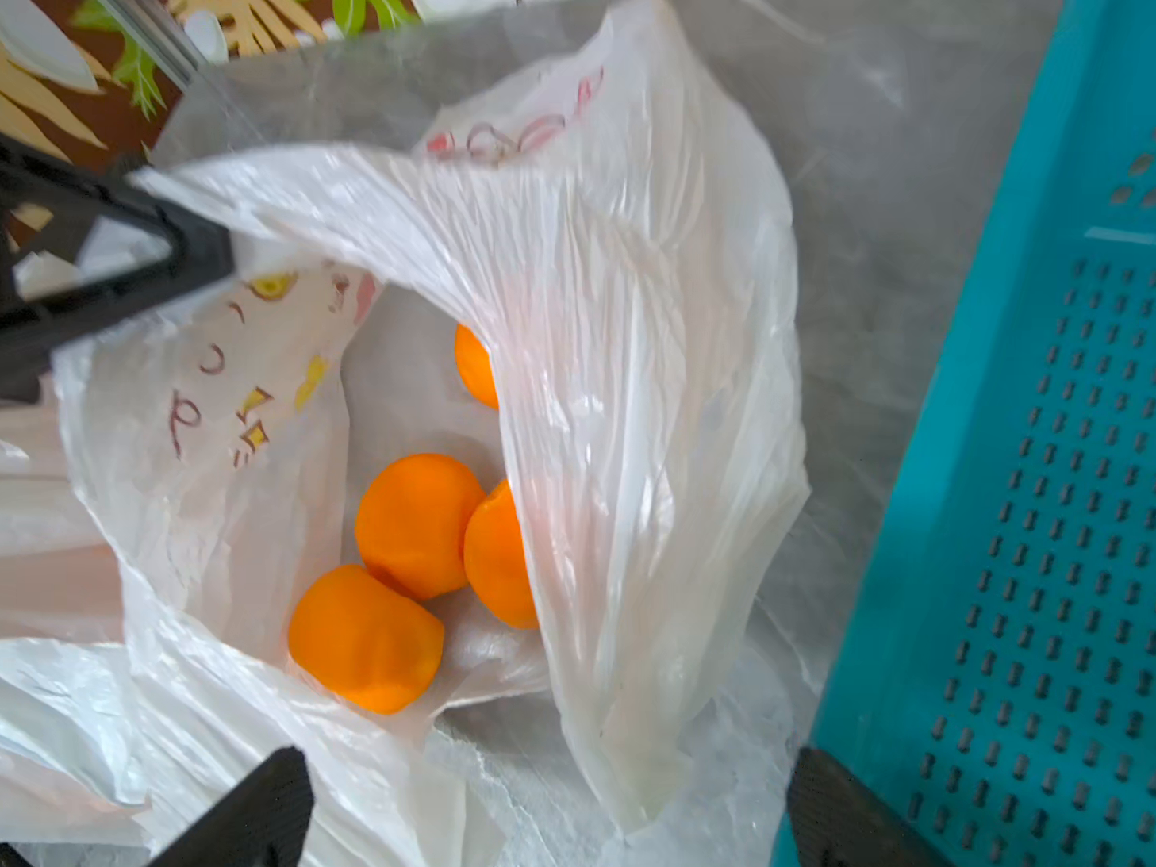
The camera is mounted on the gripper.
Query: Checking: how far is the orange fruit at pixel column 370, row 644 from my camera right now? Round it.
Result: 25cm
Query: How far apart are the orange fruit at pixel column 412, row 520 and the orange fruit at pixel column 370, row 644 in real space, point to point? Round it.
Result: 6cm
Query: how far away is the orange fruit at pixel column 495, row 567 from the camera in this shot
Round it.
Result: 25cm
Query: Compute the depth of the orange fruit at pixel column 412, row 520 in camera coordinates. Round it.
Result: 27cm
